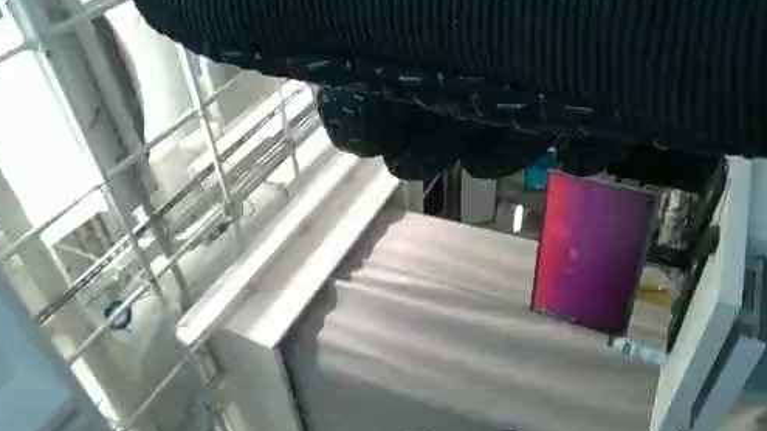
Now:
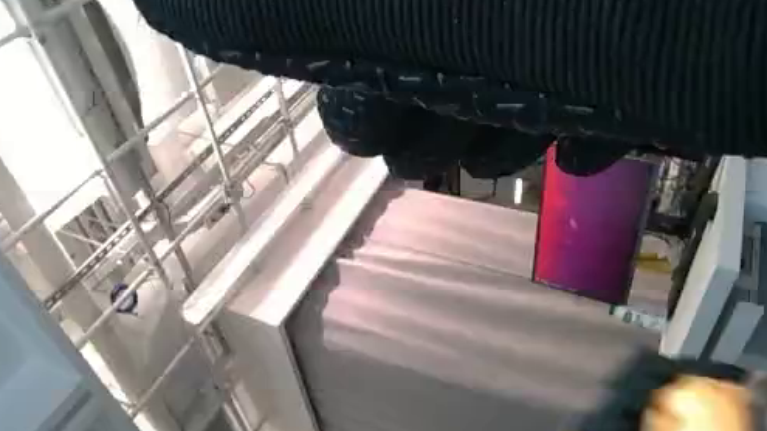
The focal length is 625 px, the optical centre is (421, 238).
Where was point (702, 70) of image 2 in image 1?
on the gripper
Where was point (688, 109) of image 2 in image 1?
on the gripper
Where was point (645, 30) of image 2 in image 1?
on the gripper
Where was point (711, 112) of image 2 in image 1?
on the gripper
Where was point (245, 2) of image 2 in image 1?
on the gripper
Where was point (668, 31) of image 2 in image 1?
on the gripper
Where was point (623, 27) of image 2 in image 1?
on the gripper
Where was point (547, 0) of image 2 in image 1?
on the gripper
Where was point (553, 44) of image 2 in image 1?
on the gripper
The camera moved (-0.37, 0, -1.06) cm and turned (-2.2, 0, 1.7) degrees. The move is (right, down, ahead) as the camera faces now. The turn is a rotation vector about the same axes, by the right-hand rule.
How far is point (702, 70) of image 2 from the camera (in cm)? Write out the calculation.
Match in image 1: it moves with the camera, so can't triangulate
Depth ≈ 6.1 cm
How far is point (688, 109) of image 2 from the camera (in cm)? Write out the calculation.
Match in image 1: it moves with the camera, so can't triangulate
Depth ≈ 6.4 cm
